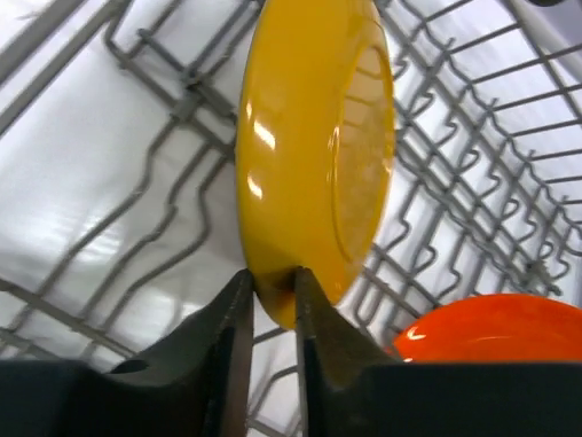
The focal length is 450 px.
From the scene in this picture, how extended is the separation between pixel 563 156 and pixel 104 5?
366mm

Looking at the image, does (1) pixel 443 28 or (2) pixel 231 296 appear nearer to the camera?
(2) pixel 231 296

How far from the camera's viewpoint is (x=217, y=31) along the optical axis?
22.0 cm

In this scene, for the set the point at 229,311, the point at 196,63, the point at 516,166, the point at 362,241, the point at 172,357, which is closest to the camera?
the point at 172,357

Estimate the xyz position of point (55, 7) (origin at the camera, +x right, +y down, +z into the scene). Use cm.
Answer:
(-9.6, -8.6, 18.3)

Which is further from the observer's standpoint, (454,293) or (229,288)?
(454,293)

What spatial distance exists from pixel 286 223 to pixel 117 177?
93mm

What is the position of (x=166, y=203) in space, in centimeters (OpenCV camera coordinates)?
(-5.6, -0.7, 20.5)

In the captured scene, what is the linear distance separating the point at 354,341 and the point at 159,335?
138 mm

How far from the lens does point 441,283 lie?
0.298 meters

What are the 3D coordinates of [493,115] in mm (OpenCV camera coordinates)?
(147, -75, 329)

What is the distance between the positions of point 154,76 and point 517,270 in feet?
0.945

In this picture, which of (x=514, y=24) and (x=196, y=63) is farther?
(x=514, y=24)

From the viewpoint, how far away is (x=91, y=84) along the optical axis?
0.621 feet

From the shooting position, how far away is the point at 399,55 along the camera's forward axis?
0.923 ft

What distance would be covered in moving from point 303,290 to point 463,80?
256 millimetres

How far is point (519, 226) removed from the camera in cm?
34.5

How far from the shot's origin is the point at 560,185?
1.244 ft

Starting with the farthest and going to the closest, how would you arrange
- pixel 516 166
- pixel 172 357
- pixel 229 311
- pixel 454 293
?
pixel 516 166
pixel 454 293
pixel 229 311
pixel 172 357

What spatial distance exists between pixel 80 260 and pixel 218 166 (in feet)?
0.243

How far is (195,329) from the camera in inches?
3.68

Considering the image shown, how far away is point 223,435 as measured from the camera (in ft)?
0.247

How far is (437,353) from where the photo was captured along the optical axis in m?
0.253
